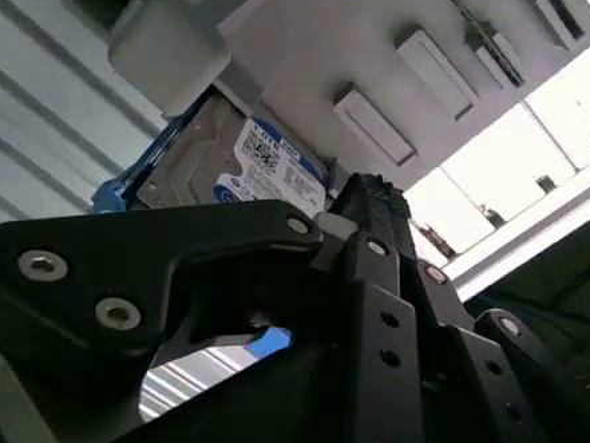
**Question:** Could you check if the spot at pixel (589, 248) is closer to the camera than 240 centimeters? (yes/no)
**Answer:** Yes

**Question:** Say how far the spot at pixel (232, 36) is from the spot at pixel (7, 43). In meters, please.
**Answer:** 0.134 meters

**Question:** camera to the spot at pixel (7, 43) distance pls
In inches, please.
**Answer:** 12.7 inches

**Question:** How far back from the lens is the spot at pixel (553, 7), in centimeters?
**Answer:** 25.6 centimeters

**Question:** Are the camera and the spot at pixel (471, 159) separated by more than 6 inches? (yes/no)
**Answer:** Yes

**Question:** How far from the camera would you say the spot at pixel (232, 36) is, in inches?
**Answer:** 11.8 inches

